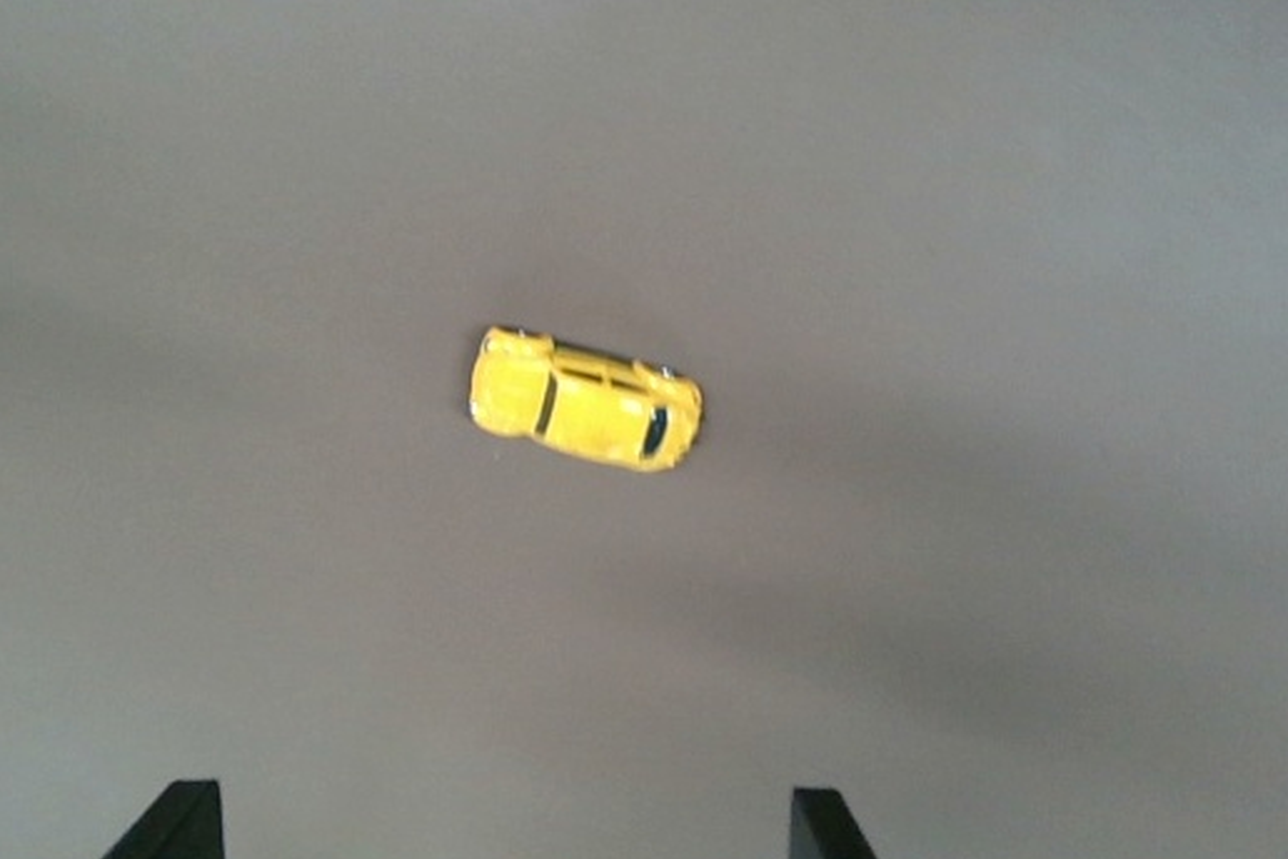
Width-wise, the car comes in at 49 mm.
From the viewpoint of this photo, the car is 422 mm away.
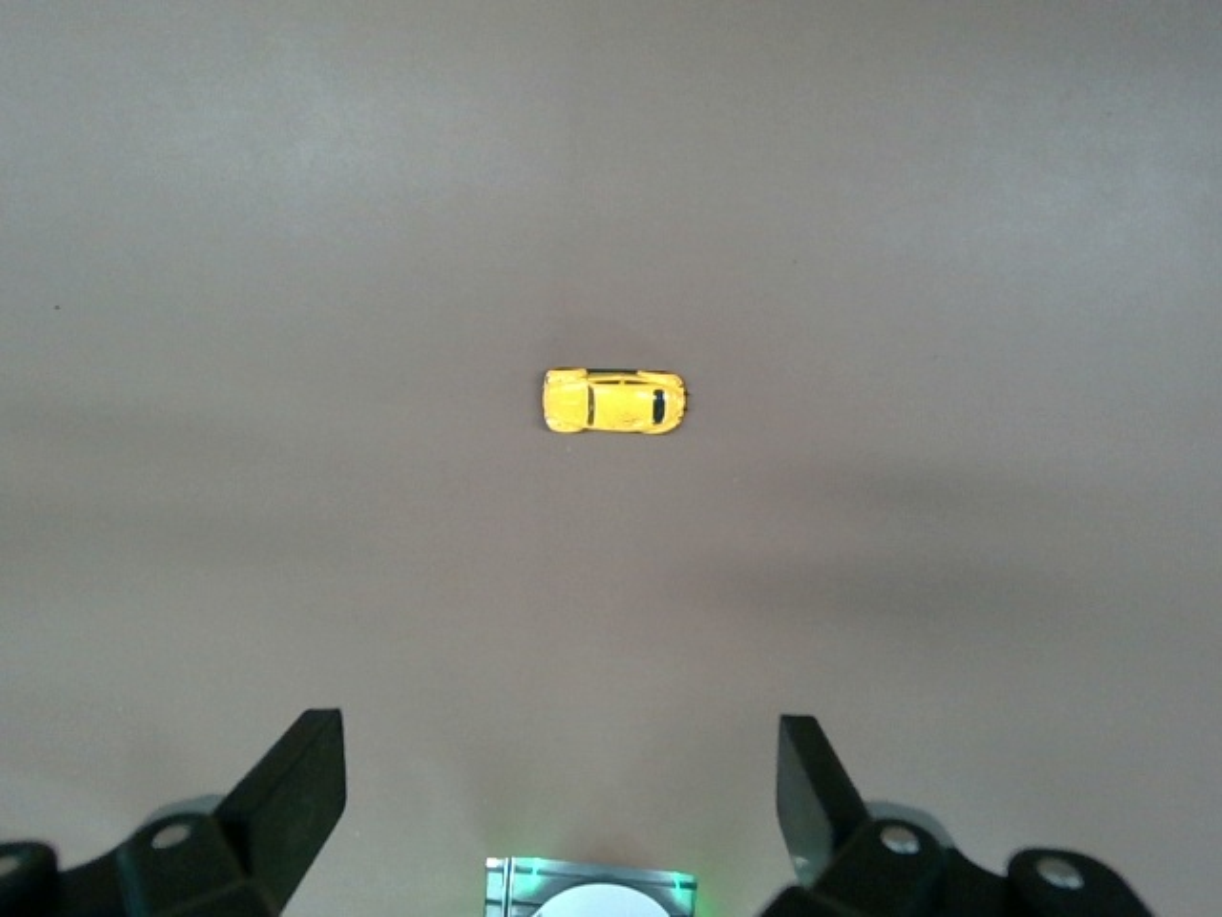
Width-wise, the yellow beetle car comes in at 45 mm.
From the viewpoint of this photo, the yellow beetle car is 536 mm away.
